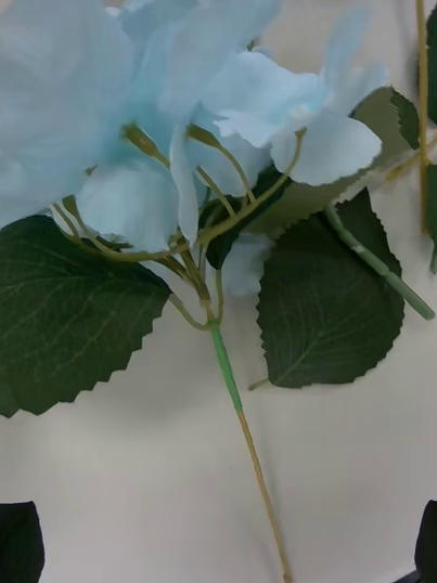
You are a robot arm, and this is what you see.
Q: is the point at (x=358, y=300) closer than 40 cm to the camera
Reply YES or NO.
A: YES
Q: distance from camera to the point at (x=410, y=412)?
A: about 24 cm
Q: What's the distance from my viewpoint to the point at (x=235, y=243)?
A: about 22 cm
Q: Guess how far the point at (x=232, y=580) is from the lens.
A: about 23 cm
